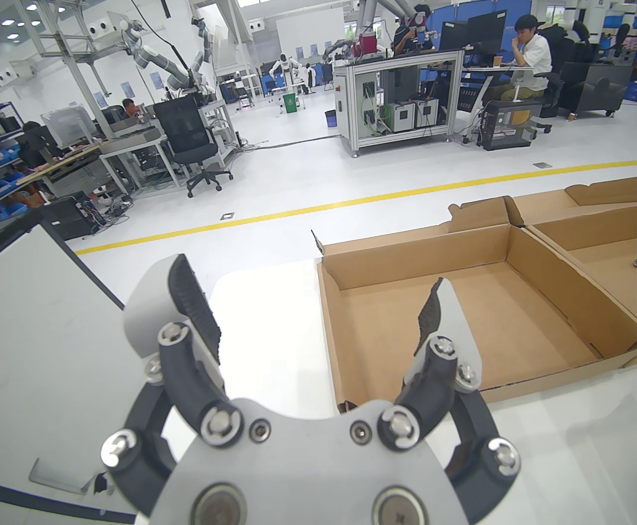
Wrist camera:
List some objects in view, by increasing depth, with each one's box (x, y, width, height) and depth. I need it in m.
1. open cardboard box: [318, 199, 319, 212], 0.296 m
2. black computer monitor: [467, 10, 40, 45], 2.130 m
3. black computer tower: [478, 99, 65, 52], 2.381 m
4. black computer monitor: [438, 21, 31, 30], 2.476 m
5. black computer tower: [39, 191, 66, 49], 2.547 m
6. black office chair: [154, 96, 79, 101], 2.784 m
7. blue bin: [325, 110, 12, 18], 3.930 m
8. whiteboard: [276, 7, 69, 52], 4.785 m
9. green bin: [283, 93, 14, 20], 5.480 m

